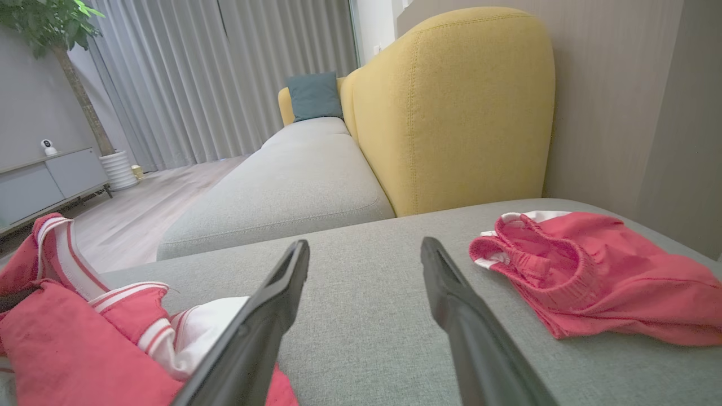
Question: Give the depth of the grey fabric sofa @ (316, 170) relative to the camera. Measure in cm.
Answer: Roughly 82.4 cm from the viewpoint.

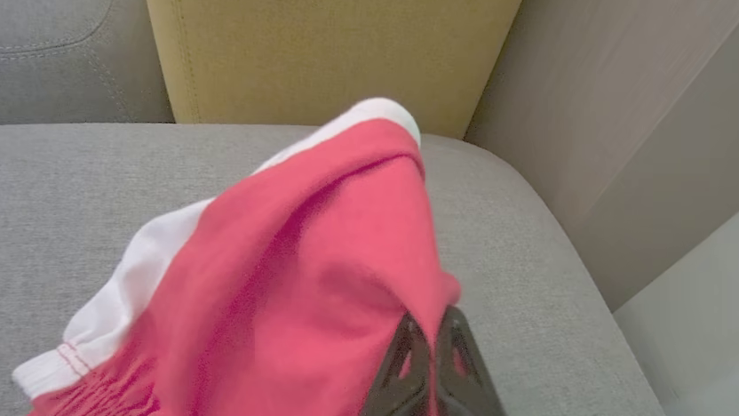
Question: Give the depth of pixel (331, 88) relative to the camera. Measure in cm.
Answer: Roughly 40.3 cm from the viewpoint.

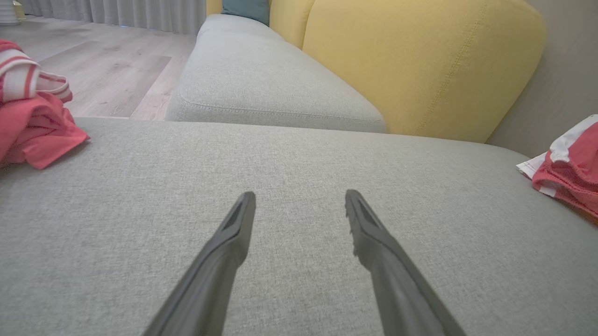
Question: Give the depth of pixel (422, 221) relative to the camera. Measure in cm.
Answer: Roughly 21.9 cm from the viewpoint.

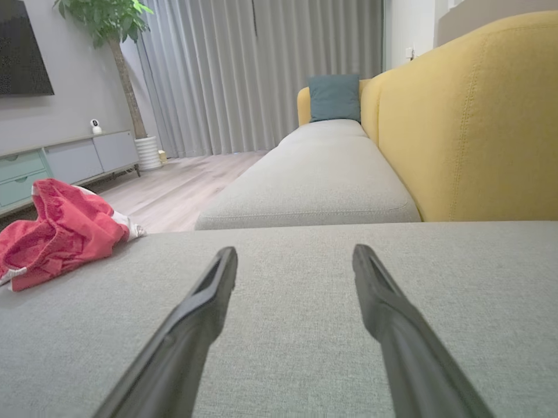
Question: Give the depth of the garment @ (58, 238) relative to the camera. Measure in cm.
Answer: Roughly 41.4 cm from the viewpoint.

